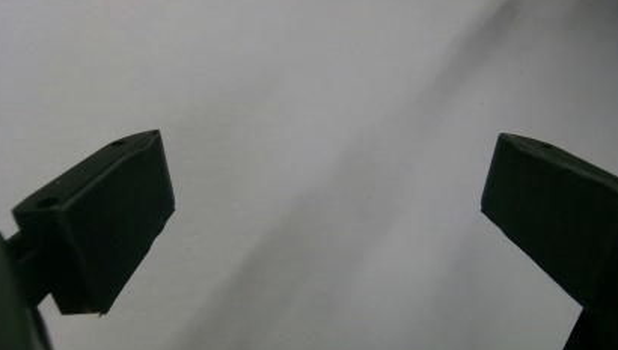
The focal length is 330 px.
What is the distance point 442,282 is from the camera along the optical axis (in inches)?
5.91

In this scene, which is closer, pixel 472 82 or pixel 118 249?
pixel 118 249

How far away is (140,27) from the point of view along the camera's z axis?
0.674 feet

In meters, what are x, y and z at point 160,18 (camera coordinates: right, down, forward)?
(-0.096, -0.100, 0.209)

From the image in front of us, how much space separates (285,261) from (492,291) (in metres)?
0.096

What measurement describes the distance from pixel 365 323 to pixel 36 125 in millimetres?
196

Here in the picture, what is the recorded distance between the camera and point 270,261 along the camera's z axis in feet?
0.496

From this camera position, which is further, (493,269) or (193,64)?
(193,64)

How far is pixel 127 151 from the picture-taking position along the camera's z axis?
7.5cm

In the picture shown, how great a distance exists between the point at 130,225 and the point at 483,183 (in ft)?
0.540

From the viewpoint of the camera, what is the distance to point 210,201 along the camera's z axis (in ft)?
0.531

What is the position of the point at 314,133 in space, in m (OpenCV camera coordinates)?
(0.003, -0.023, 0.180)

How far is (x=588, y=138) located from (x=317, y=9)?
181 mm

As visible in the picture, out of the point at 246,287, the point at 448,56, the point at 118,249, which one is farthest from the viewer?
the point at 448,56

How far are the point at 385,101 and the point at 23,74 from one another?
0.687 ft

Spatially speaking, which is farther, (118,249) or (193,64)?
(193,64)

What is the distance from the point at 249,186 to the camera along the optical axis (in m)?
0.166

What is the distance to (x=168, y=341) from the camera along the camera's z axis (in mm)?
136

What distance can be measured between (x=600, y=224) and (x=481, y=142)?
13.1 cm

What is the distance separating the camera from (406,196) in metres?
0.167

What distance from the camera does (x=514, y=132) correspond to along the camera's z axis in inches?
7.29

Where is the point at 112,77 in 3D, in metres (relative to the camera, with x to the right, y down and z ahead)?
(-0.114, -0.057, 0.189)

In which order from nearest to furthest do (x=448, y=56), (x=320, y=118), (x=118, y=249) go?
(x=118, y=249) → (x=320, y=118) → (x=448, y=56)
